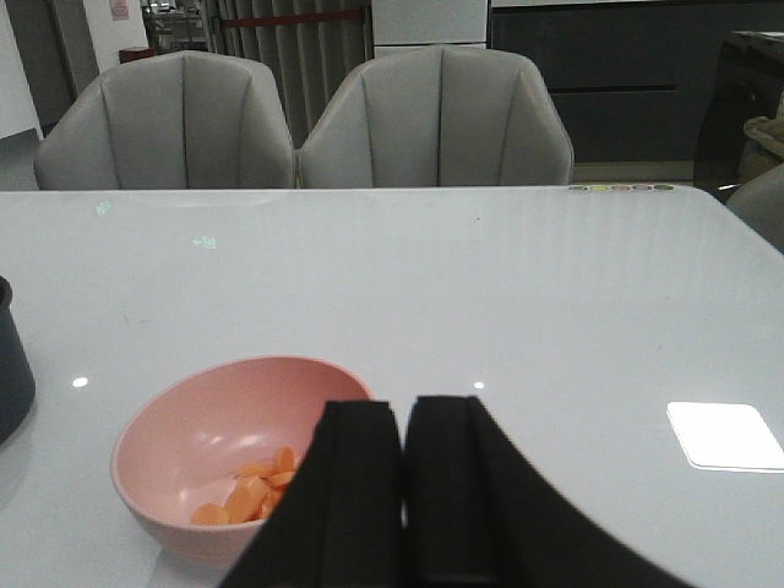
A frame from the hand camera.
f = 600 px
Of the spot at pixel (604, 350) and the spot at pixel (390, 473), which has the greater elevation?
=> spot at pixel (390, 473)
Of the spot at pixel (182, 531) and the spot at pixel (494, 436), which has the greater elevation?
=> spot at pixel (494, 436)
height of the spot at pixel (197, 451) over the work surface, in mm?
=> 18
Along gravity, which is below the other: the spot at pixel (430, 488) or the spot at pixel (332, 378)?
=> spot at pixel (332, 378)
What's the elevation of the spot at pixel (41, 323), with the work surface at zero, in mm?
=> 0
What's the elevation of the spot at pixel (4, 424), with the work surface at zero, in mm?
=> 18
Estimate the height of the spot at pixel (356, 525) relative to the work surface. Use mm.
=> 205
